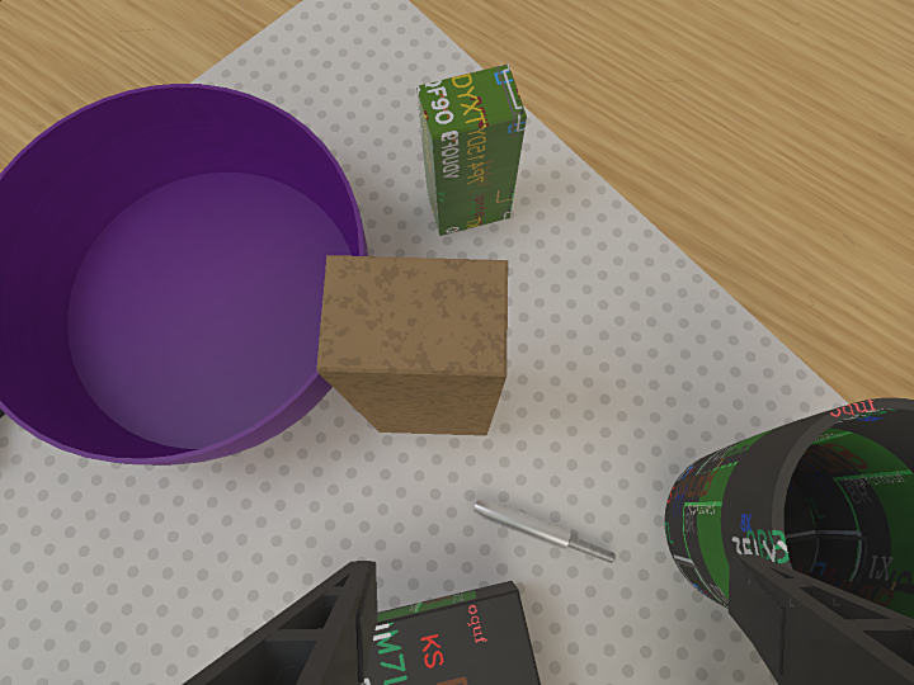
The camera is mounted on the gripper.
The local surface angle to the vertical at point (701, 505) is 3°.
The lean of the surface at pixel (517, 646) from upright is 90°.
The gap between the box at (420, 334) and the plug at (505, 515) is 0.024m.
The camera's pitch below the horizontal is 75°.
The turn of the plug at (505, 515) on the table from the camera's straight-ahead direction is 68°.
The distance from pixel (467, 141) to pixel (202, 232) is 0.123m.
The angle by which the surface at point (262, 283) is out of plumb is 90°.
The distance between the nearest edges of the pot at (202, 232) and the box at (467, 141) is 0.029m.
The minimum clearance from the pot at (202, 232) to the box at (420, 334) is 0.005m.
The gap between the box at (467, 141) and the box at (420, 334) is 0.056m.
